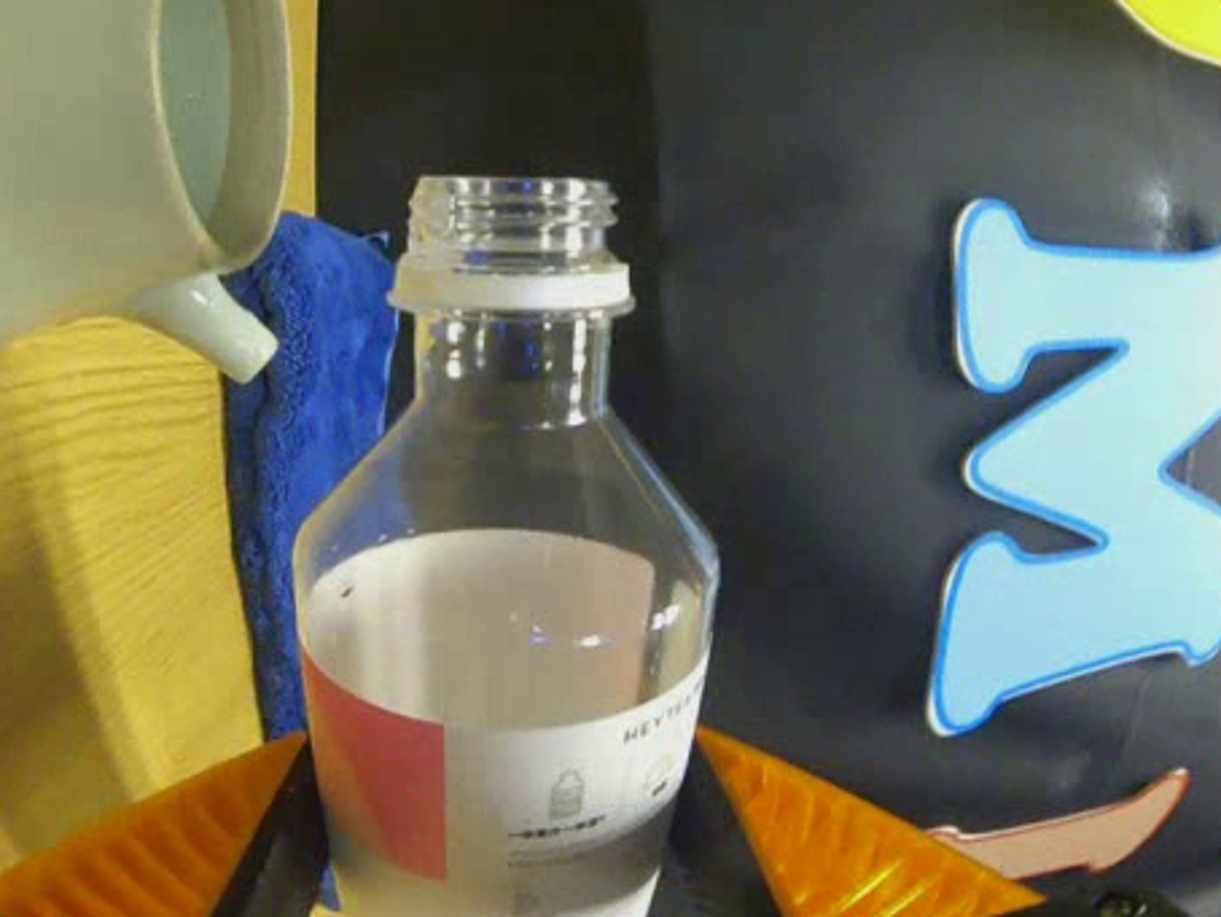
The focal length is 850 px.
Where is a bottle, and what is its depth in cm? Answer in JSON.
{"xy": [504, 549], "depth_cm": 9.2}
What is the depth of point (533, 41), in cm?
42.1
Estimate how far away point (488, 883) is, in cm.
9.3
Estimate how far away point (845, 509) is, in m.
0.441
